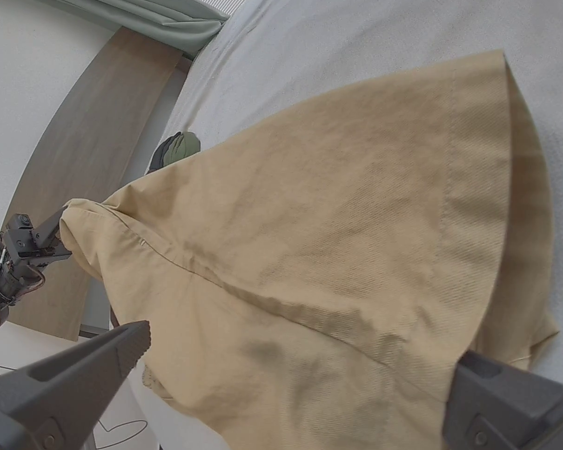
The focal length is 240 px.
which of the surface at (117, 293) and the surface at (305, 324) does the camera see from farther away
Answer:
surface at (117, 293)
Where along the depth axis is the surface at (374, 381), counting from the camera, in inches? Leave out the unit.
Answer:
3.0
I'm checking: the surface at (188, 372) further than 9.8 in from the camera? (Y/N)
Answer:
N
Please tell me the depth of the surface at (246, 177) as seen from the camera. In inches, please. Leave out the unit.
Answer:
5.7
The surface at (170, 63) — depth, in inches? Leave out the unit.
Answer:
40.9
